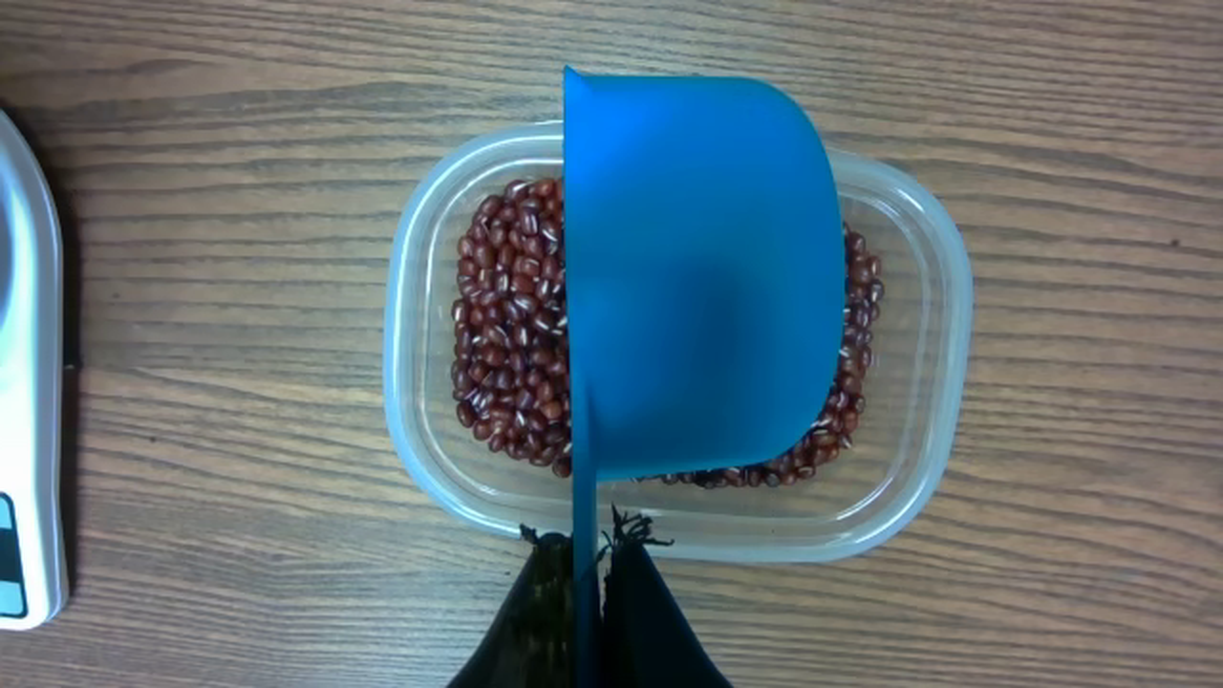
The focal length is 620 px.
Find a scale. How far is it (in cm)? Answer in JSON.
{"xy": [31, 257], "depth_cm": 21.8}
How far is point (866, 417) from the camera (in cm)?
22.5
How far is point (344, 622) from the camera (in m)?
0.257
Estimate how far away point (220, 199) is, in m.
0.235
